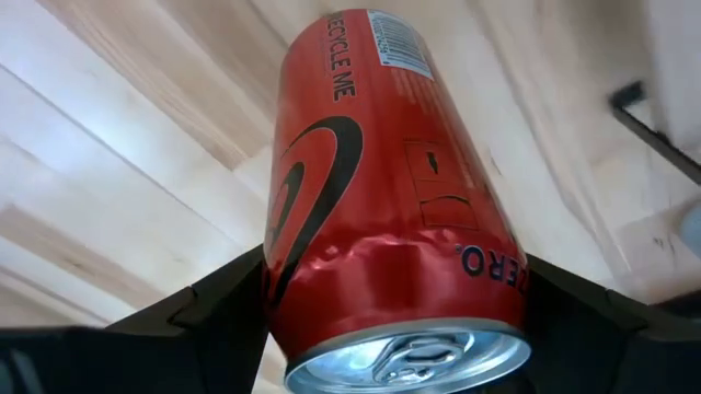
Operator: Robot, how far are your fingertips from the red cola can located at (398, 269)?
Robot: Close to 0.040 metres.
